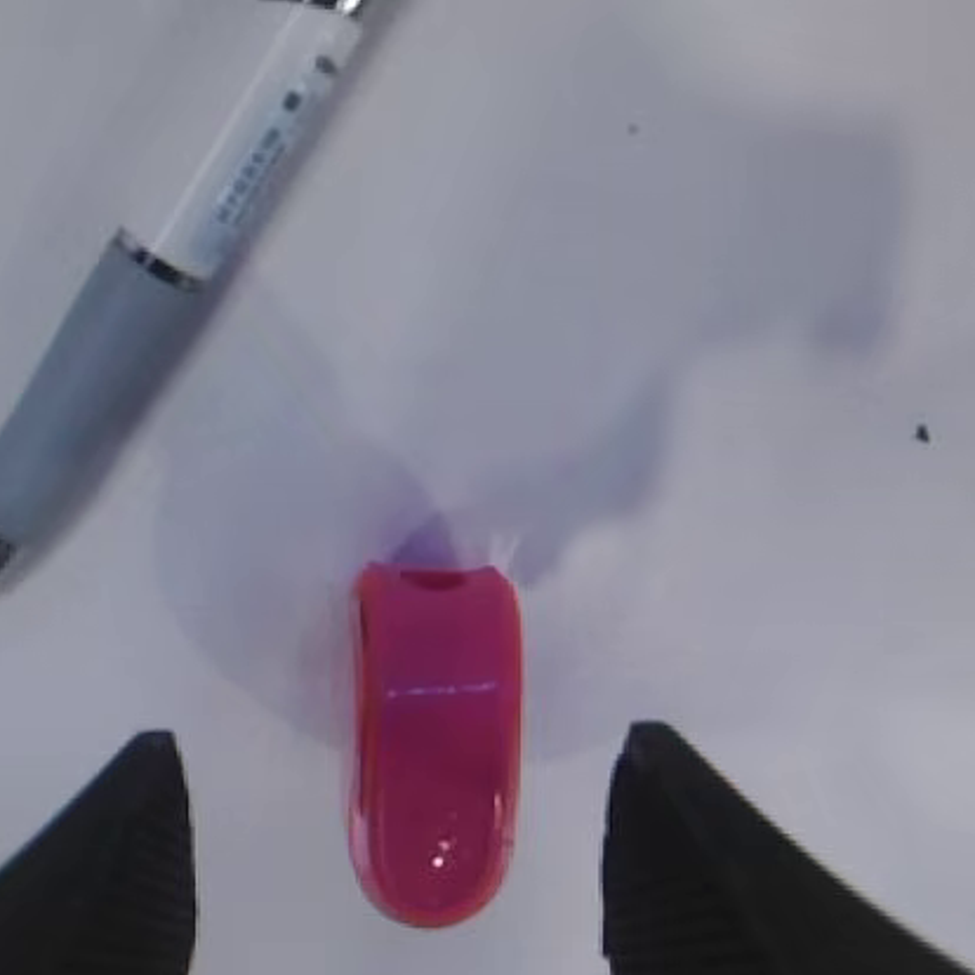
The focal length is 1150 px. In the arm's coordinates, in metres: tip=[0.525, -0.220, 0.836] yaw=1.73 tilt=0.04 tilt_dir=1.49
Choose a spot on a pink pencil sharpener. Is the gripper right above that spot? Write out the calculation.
Pink pencil sharpener: at (436, 738)
Going straight down, the gripper lands at: (388, 702)
Offset right in the image ≈ 0.006 m
Offset up in the image ≈ -0.003 m
Image right, in the arm's axes = (cos(yaw), sin(yaw)) = (cos(1.73), sin(1.73)) = (-0.159, 0.987)
Image up, in the arm's axes = (-sin(yaw), cos(yaw)) = (-0.987, -0.159)
Move = offset right * image right + offset up * image up = 0.006 * (-0.159, 0.987) + (-0.003) * (-0.987, -0.159) = (0.002, 0.006) m
New position = tip + move = (0.525, -0.220) + (0.002, 0.006) = (0.527, -0.214) m
Length of the move = sqrt(0.002^2 + 0.006^2) = 0.006 m
Lined up (within 0.02 m)? 0.006 < 0.02, so yes
